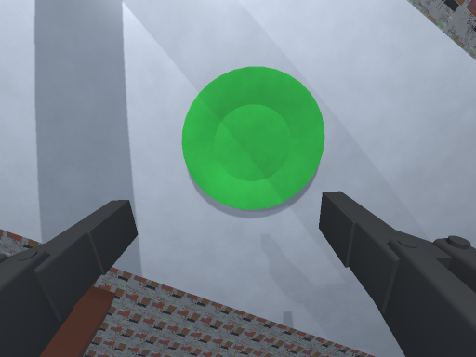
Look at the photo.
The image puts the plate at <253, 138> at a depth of 0.265 m.
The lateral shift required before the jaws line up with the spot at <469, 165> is 0.359 m right.
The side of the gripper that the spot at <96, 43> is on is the left.
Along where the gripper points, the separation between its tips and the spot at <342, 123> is 0.182 m.
